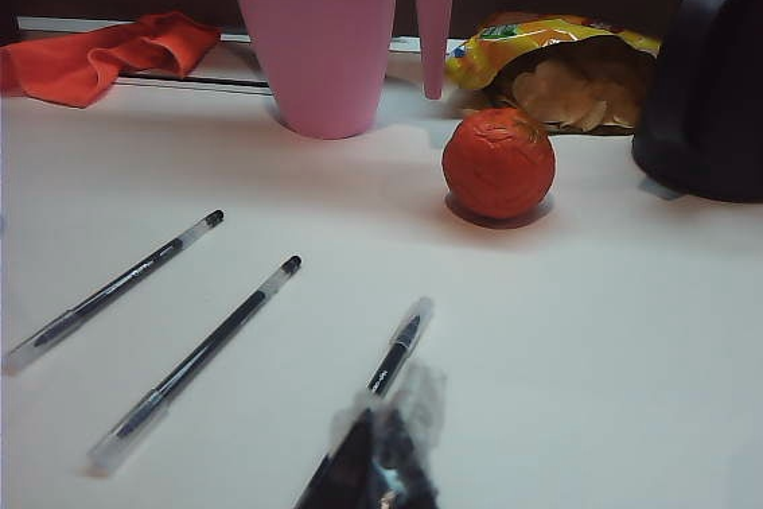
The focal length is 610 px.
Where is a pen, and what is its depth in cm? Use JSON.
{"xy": [112, 449], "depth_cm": 26.3}
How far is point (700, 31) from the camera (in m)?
0.372
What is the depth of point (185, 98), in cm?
60.0
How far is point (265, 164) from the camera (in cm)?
48.3
